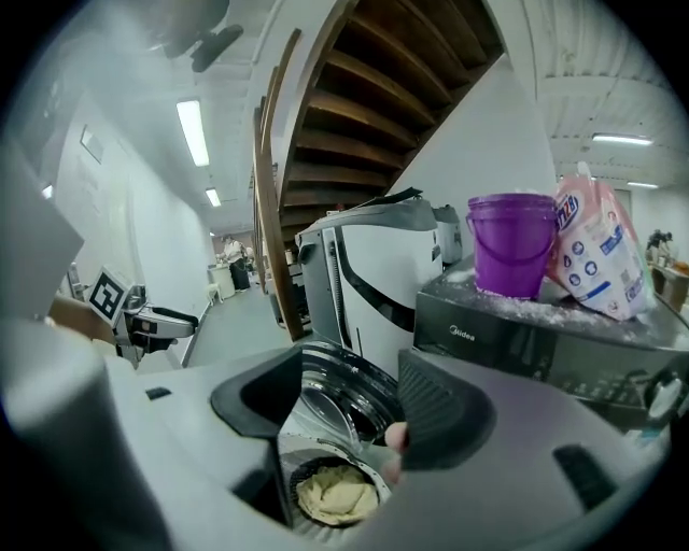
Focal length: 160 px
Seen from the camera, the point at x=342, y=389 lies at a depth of 14 inches.
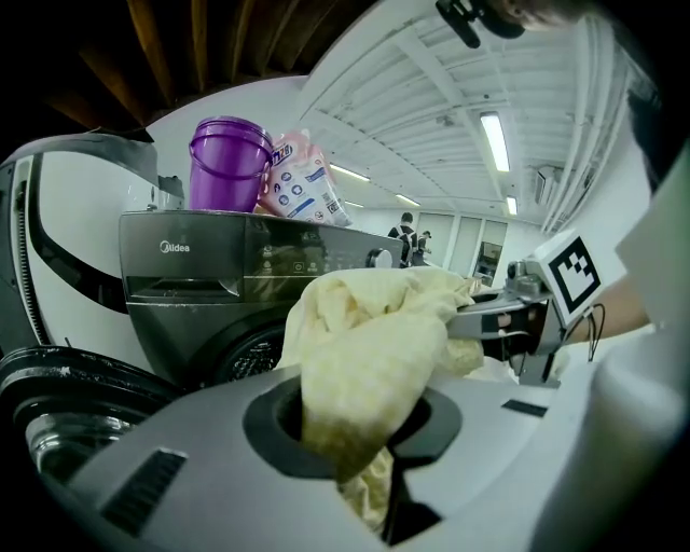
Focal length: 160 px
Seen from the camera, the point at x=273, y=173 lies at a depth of 11 inches.
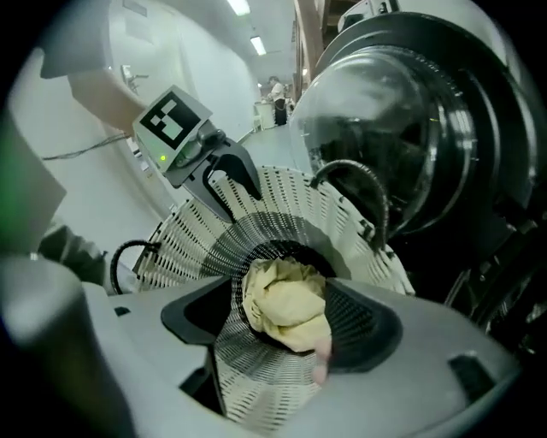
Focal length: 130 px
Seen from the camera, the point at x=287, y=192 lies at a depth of 12 inches.
